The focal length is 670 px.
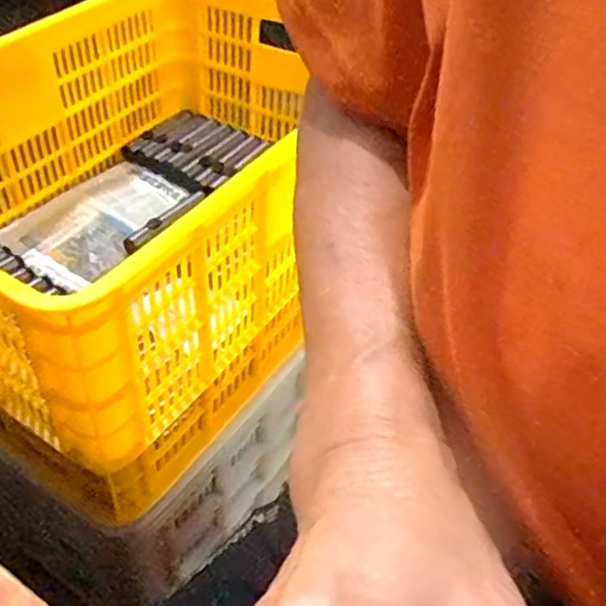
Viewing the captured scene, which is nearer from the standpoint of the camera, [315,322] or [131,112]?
[315,322]

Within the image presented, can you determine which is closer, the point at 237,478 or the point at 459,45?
the point at 459,45

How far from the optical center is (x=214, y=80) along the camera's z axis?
999mm

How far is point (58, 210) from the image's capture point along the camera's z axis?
2.921 feet

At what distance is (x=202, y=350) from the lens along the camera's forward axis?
0.639 meters

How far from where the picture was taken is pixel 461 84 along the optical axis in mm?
198

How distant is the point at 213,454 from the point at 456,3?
1.975ft

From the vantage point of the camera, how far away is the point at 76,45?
84.7 cm

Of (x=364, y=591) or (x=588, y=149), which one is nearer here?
(x=364, y=591)

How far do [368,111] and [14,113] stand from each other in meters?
0.649

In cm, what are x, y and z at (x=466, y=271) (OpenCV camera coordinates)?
(4.8, -0.9, 20.6)

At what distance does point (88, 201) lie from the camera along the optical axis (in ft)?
2.956

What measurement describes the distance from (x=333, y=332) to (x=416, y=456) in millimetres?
67

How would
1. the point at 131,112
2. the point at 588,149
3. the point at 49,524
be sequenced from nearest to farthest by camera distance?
the point at 588,149
the point at 49,524
the point at 131,112

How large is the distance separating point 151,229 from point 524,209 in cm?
72.4

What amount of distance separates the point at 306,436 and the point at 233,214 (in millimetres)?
386

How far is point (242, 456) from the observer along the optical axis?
842mm

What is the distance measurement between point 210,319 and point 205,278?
51 mm

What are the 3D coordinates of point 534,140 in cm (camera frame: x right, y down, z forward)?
(6.1, -4.3, 18.9)

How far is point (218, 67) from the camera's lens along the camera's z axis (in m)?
0.991

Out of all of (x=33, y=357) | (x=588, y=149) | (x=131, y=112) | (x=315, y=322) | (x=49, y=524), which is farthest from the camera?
(x=131, y=112)

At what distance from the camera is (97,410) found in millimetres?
529

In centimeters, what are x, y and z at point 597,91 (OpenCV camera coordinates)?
(7.3, -5.2, 17.8)
